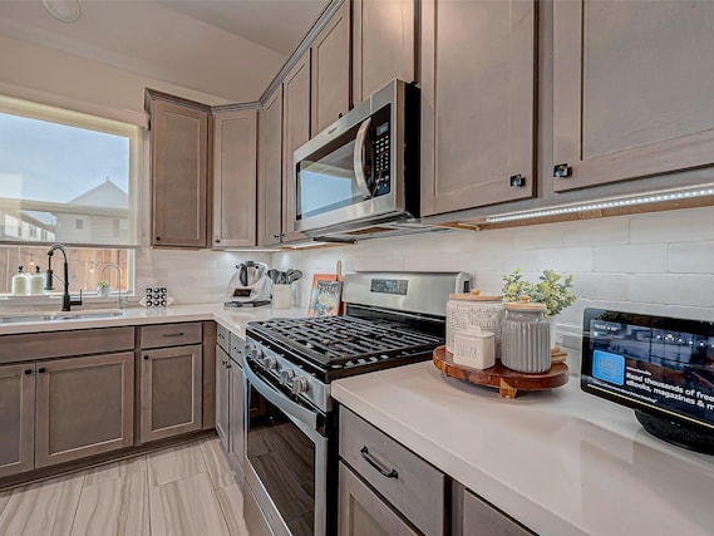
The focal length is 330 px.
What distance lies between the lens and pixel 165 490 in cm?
178

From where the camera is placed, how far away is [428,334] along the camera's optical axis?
1400mm

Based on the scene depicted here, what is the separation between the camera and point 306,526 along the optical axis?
1015 mm

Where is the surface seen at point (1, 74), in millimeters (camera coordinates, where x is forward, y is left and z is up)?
(2108, 2389, 1298)

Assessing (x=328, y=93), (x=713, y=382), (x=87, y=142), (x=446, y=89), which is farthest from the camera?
(x=87, y=142)

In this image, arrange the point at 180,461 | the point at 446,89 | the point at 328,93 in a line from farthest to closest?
the point at 180,461, the point at 328,93, the point at 446,89

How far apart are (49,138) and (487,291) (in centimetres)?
307

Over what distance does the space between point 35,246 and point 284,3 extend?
8.27ft

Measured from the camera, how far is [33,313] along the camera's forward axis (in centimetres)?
212

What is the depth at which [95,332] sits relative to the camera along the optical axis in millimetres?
1912

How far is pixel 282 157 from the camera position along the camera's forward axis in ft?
7.01

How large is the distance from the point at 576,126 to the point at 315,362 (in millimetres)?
885

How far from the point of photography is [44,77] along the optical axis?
224 cm

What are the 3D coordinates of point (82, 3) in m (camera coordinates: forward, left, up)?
(2.23, 1.93, 1.85)

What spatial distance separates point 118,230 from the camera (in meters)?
2.51

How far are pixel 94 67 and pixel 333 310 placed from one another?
8.46 ft

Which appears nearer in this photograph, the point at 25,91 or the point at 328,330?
the point at 328,330

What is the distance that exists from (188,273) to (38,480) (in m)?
1.58

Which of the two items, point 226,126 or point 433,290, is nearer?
point 433,290

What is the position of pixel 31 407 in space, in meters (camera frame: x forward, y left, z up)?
(1.74, 1.80, -0.77)

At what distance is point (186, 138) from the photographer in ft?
8.12

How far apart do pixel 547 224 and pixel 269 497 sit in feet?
4.67

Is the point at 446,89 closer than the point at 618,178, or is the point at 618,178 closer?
the point at 618,178
